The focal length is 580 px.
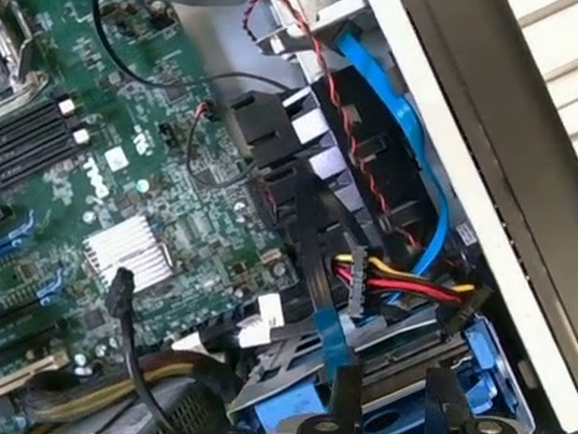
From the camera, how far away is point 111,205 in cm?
39.5

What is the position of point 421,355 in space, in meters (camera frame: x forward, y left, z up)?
(0.234, -0.055, -0.057)

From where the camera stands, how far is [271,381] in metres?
0.26

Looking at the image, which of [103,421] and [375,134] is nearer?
[375,134]

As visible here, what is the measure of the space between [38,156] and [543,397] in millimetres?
338

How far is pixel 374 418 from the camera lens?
0.28 metres

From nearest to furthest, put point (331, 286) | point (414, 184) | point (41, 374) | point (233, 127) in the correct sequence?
point (331, 286) < point (414, 184) < point (41, 374) < point (233, 127)

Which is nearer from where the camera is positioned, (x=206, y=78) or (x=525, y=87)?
(x=525, y=87)

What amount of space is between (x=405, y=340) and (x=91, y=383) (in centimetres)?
17.6

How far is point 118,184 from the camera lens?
0.39 m

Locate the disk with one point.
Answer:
(372, 372)

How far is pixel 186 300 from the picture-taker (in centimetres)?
39.1

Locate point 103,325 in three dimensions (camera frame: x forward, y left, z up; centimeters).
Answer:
(40.1, 12.3, -7.3)

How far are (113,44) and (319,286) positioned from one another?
0.849 feet

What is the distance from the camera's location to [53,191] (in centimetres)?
40.0

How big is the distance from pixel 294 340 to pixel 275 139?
0.365ft

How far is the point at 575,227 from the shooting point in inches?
8.04

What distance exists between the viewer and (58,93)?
0.38 meters
